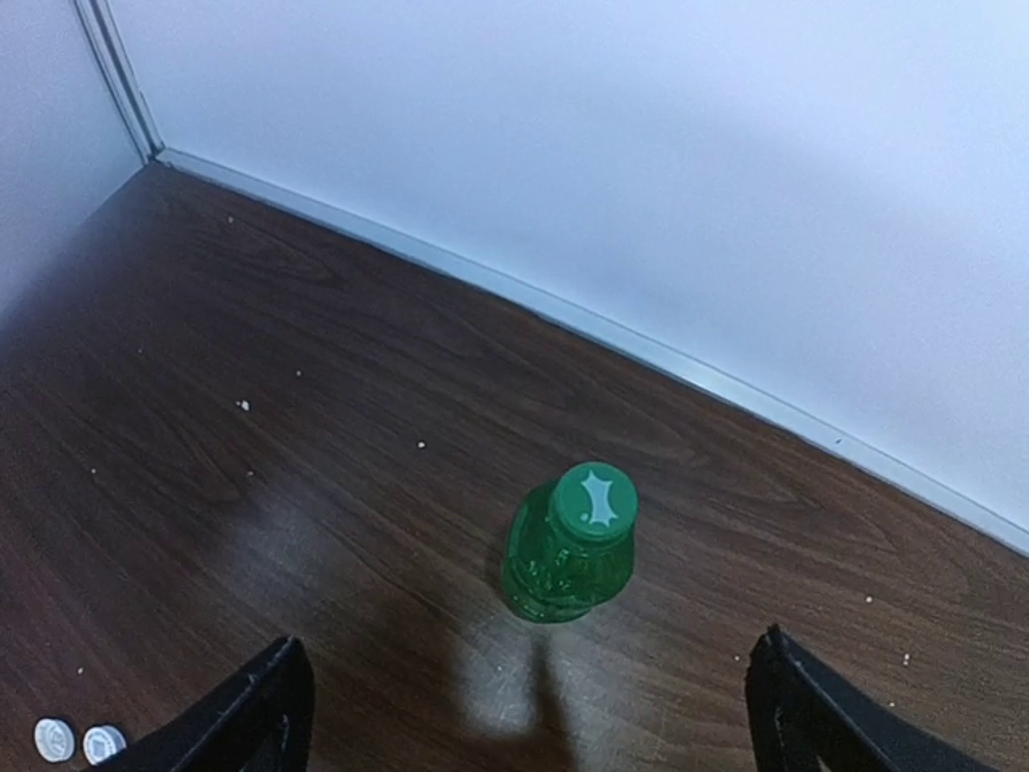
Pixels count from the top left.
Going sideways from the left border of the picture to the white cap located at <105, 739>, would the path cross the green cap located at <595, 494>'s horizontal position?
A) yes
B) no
B
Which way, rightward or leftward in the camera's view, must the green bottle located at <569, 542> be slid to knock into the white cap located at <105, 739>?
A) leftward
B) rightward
A
